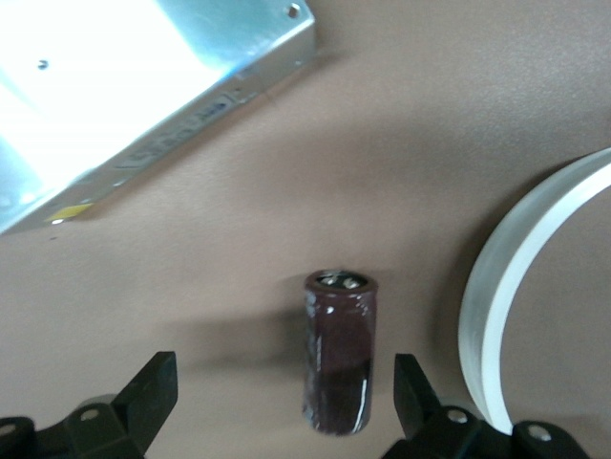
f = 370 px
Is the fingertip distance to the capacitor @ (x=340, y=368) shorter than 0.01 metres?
No.
